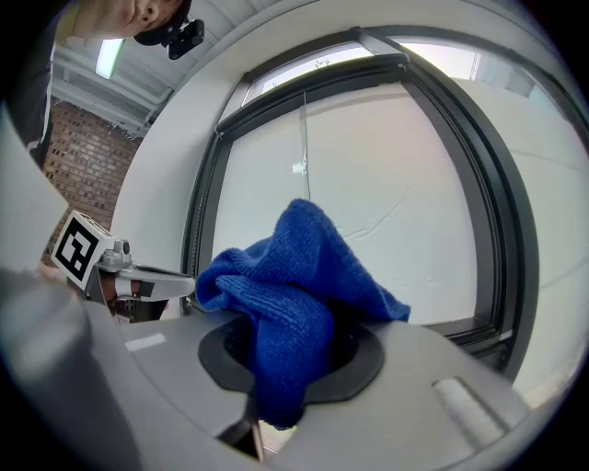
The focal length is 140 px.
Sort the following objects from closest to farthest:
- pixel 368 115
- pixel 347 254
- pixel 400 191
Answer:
pixel 347 254 < pixel 400 191 < pixel 368 115

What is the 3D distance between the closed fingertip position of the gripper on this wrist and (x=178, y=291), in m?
0.163

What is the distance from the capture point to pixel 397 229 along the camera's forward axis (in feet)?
0.837

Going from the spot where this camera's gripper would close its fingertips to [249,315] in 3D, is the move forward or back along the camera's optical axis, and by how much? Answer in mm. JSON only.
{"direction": "back", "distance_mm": 43}

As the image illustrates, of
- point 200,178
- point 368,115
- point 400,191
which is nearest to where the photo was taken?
point 400,191

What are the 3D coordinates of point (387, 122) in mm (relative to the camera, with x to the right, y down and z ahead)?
(265, -316, 293)

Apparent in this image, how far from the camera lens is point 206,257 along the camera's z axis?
476 mm

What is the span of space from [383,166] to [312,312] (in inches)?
14.41

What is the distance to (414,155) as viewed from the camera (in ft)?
0.830

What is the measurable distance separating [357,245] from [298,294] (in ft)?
0.860

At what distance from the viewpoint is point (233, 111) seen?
0.664 meters

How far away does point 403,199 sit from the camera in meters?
0.257

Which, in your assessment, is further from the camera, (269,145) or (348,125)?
(269,145)

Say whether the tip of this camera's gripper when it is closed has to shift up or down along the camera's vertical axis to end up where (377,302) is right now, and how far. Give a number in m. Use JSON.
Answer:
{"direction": "up", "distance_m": 0.018}

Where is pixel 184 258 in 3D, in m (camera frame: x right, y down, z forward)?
(-0.427, 0.098, 0.447)

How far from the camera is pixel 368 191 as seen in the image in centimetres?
29.5

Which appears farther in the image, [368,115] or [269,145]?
[269,145]

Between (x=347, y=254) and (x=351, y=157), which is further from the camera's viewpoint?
(x=351, y=157)

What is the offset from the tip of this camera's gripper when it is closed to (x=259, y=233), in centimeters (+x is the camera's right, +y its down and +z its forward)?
(-10.4, -5.1, 30.7)

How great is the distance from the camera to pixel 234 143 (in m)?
0.607

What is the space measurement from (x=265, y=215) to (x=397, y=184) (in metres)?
0.360

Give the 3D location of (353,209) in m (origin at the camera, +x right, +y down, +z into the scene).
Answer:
(0.134, -0.054, 0.304)

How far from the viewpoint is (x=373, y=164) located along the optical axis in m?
0.299

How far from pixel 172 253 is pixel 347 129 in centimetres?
74.4

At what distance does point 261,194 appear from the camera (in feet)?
1.443

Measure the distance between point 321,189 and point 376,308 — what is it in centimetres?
32.6

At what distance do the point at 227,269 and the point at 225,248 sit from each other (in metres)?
0.465
